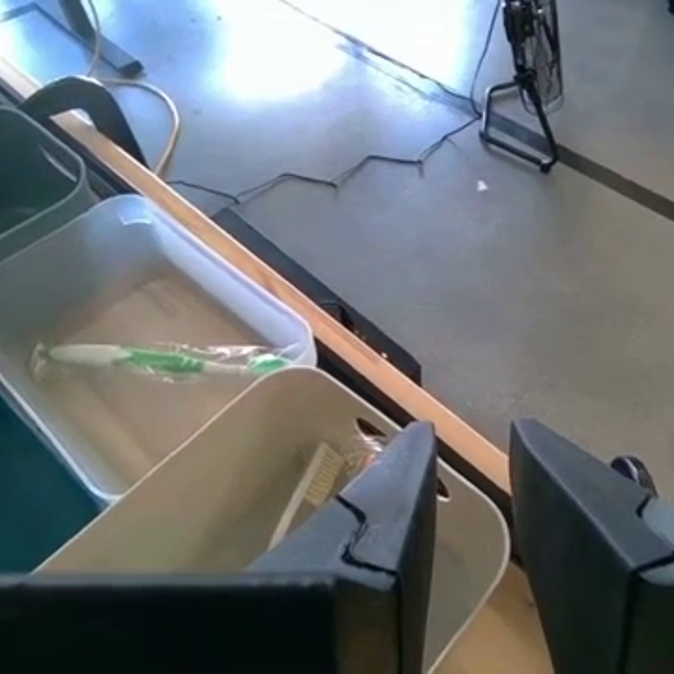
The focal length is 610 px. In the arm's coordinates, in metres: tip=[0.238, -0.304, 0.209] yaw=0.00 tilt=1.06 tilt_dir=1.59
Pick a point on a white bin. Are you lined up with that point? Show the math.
White bin: pixel (190, 525)
Spot straight below the gripper: (465, 647)
Gap right in the picture ≈ -0.130 m
Gap up in the picture ≈ 0.060 m
Picture right, in the arm's axes = (cos(yaw), sin(yaw)) = (cos(0.00), sin(0.00)) = (1.000, 0.000)
Picture up, in the arm's axes = (-sin(yaw), cos(yaw)) = (0.000, 1.000)
Move = gap right * picture right + gap up * picture up = -0.130 * (1.000, 0.000) + 0.060 * (0.000, 1.000) = (-0.130, 0.060) m
New position = tip + move = (0.238, -0.304) + (-0.130, 0.060) = (0.108, -0.244) m
Distance to move = sqrt((-0.130)^2 + 0.060^2) = 0.143 m
Lined up (within 0.02 m)? 0.143 >= 0.02, so no
